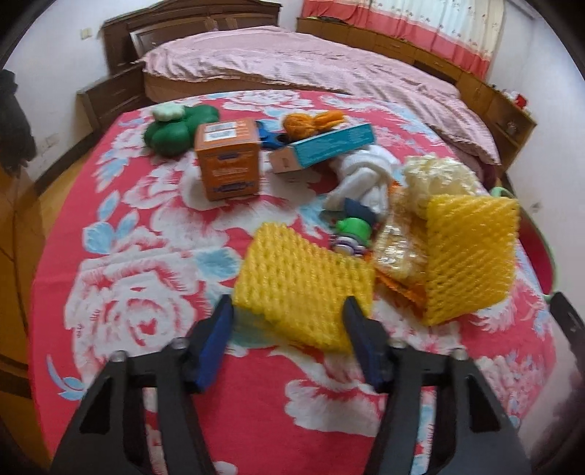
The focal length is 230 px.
What is the Euclidean distance between the orange cardboard box seen at (229,159) and the long teal carton seen at (325,148)? No need to be exact.
Answer:
~3 in
Which is the closer of the two, the green clover-shaped cushion seen at (172,132) or the orange cardboard box seen at (229,159)?
Answer:
the orange cardboard box
is pixel (168,365) more distant from the lens than the white knotted cloth seen at (366,175)
Answer:
no
